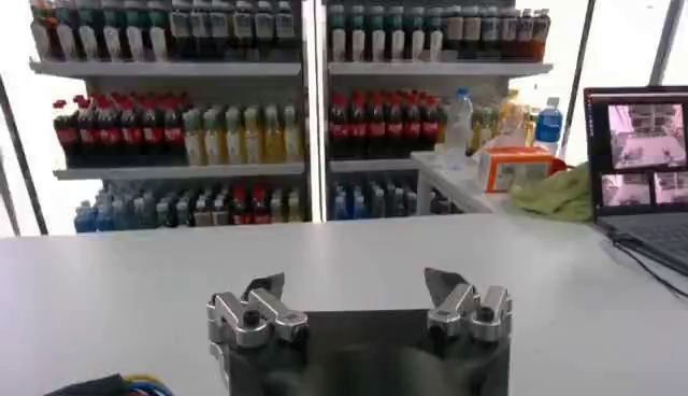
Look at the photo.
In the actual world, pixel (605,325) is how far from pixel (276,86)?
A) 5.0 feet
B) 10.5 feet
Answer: A)
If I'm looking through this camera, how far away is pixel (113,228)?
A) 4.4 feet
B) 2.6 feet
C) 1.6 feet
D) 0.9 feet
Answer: A)
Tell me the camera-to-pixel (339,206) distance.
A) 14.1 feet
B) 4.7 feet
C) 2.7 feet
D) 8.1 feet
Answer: B)
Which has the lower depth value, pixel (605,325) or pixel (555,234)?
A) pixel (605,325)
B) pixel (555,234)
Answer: A)
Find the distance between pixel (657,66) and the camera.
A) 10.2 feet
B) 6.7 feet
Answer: B)
